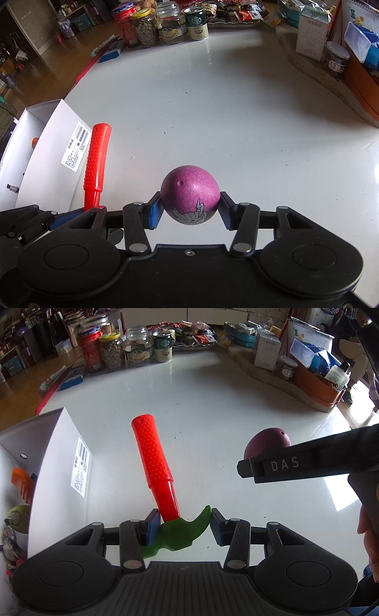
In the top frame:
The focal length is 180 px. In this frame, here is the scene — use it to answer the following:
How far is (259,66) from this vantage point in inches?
13.22

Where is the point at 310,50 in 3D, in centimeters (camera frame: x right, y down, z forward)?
(25.1, -22.3, 26.0)

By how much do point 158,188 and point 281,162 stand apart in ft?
0.613

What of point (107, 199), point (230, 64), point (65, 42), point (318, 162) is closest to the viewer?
point (318, 162)

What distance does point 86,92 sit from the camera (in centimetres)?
42.8

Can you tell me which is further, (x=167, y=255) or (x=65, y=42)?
(x=65, y=42)

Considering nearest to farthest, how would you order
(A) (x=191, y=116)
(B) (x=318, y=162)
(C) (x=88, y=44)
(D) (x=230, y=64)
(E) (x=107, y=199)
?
1. (B) (x=318, y=162)
2. (E) (x=107, y=199)
3. (A) (x=191, y=116)
4. (D) (x=230, y=64)
5. (C) (x=88, y=44)

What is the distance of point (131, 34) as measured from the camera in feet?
1.457

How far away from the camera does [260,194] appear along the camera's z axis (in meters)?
0.224

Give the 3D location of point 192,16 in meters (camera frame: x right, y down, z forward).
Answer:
(0.002, -0.364, 0.360)

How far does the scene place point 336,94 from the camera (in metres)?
0.266

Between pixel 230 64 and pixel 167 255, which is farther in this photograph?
pixel 230 64

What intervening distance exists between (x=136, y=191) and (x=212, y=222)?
0.407ft

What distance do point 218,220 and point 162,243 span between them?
0.269 feet

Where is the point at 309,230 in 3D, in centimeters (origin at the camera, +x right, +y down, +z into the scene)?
(5.1, 3.2, 5.9)

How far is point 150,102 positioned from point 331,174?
357 millimetres

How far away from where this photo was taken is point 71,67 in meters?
1.265

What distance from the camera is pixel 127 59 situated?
1.497 feet

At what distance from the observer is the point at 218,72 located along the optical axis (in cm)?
34.6

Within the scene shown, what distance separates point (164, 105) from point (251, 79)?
183mm

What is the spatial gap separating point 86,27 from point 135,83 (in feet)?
9.861

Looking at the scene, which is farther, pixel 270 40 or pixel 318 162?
pixel 270 40

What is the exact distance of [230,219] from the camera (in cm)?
9.8
